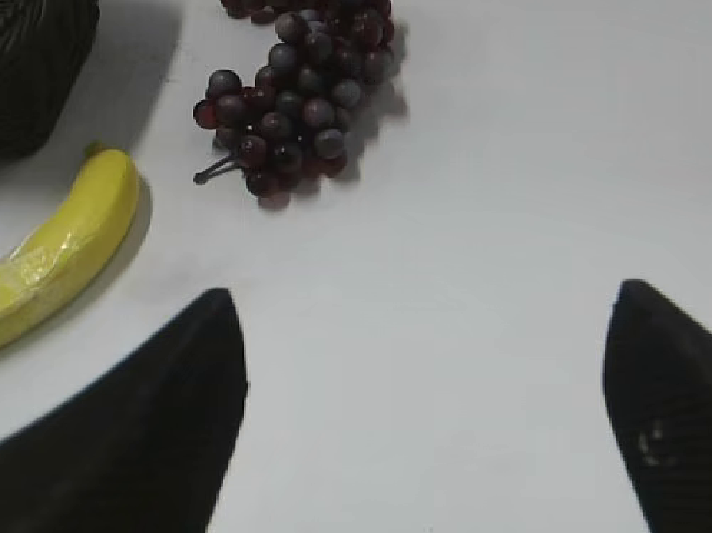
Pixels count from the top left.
Query: How far would my fingertips travel in a straight line to get to the banana? (in mm)
Result: Roughly 282 millimeters
